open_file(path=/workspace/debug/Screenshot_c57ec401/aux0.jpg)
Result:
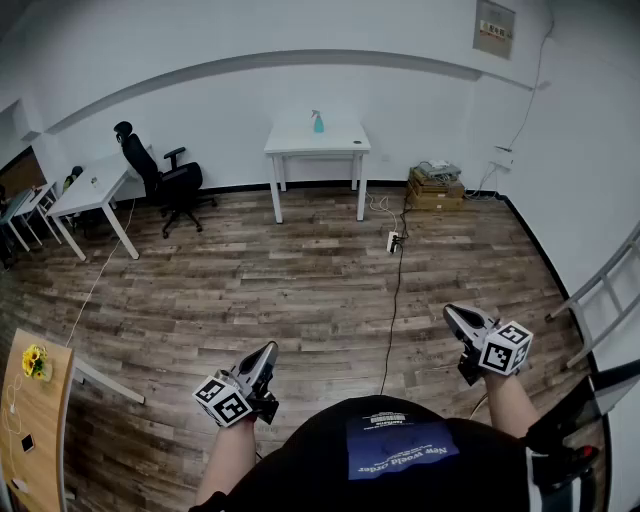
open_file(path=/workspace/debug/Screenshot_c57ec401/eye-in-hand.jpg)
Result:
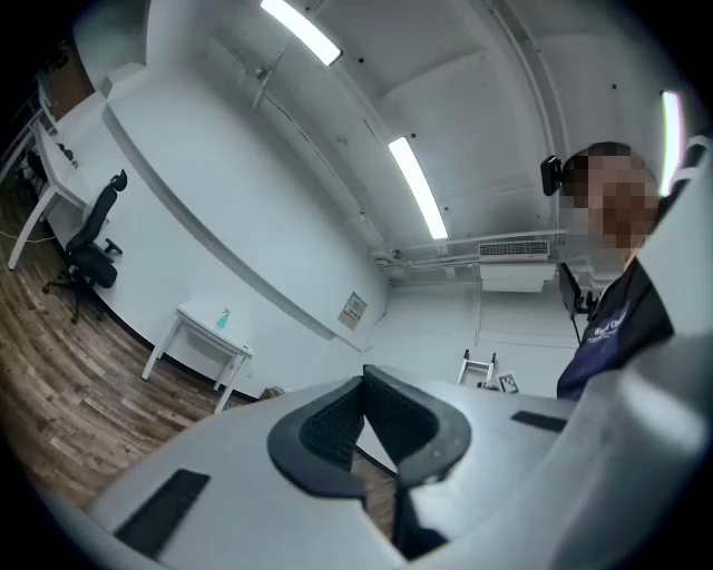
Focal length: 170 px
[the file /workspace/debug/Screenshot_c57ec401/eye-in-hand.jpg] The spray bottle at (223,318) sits 1.39m from the camera.
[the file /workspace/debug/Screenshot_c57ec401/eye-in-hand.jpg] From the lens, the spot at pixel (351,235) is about 2.80m away.
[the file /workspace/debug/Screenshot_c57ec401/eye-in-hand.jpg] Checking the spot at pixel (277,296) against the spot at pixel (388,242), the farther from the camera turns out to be the spot at pixel (388,242).
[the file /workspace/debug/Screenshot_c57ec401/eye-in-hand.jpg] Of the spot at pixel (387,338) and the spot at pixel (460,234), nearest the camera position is the spot at pixel (460,234).
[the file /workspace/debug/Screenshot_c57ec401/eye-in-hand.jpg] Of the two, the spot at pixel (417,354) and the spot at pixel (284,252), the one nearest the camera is the spot at pixel (284,252).
